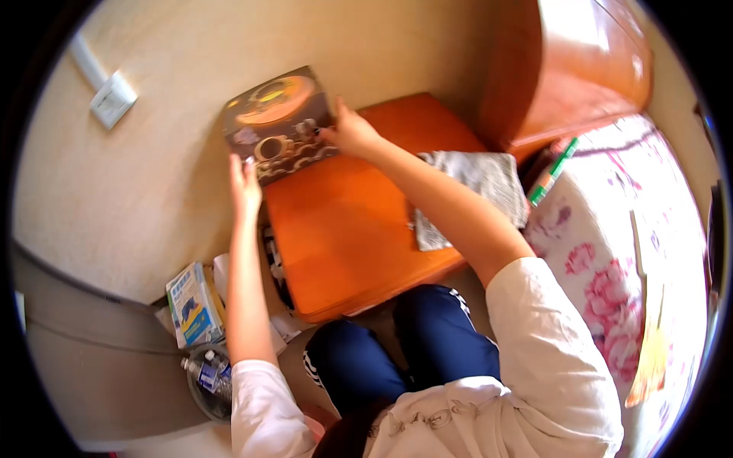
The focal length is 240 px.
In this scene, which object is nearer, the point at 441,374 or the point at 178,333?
the point at 441,374

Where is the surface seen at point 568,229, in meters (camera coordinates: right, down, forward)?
(0.426, -0.021, 0.363)

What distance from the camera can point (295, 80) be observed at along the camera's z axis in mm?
322

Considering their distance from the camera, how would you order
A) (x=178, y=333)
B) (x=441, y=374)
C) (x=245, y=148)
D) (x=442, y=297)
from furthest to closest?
(x=178, y=333) > (x=442, y=297) > (x=441, y=374) > (x=245, y=148)

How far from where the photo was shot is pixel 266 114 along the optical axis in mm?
290

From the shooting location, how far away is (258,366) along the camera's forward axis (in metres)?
0.257

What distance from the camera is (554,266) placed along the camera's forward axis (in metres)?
0.405

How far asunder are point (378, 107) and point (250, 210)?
0.363 meters

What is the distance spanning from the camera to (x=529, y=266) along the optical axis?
7.35 inches

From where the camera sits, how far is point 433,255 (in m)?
0.339

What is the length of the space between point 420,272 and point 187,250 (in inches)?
32.41

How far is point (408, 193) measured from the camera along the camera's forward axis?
28.0 centimetres

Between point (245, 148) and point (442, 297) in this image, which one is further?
point (442, 297)

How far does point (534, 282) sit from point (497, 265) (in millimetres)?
48

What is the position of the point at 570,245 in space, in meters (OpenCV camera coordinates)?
(0.431, 0.013, 0.362)

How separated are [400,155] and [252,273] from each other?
10.61 inches

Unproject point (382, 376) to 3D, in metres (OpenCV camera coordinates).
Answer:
(0.027, 0.272, 0.408)

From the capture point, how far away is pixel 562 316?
0.138 meters

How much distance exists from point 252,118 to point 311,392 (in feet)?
2.755

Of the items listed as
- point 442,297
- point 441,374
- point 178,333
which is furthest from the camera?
point 178,333

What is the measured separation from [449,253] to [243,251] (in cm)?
31.5

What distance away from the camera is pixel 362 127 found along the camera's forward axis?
30.5cm

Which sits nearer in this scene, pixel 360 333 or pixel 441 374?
pixel 441 374
